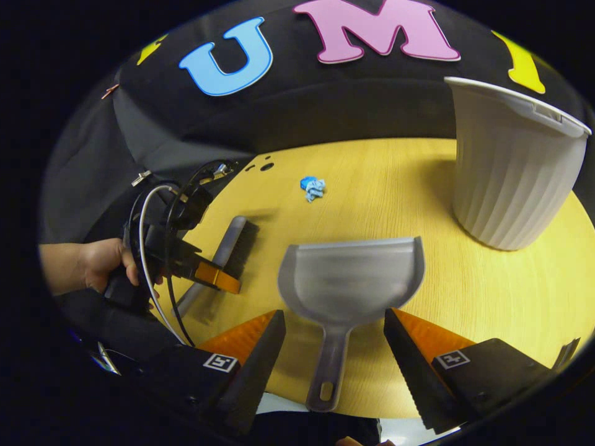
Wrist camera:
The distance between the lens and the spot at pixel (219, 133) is 671 mm.
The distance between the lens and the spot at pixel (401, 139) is 496 mm.
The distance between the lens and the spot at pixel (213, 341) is 96 mm.
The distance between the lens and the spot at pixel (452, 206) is 272 mm.
